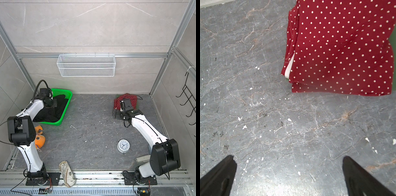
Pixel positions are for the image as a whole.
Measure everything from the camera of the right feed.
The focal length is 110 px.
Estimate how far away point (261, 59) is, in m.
0.285
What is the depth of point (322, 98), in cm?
24.5
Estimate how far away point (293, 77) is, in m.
0.208
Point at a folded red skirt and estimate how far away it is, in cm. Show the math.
Location: (342, 51)
Endpoints: (287, 43), (392, 48)
Size in the image = √((392 - 287)² + (48 - 43)²) = 105 px
Real size ≈ 19.6 cm
Depth = focal length × real size / size in the image = 110 × 19.6 / 105 = 20.5 cm
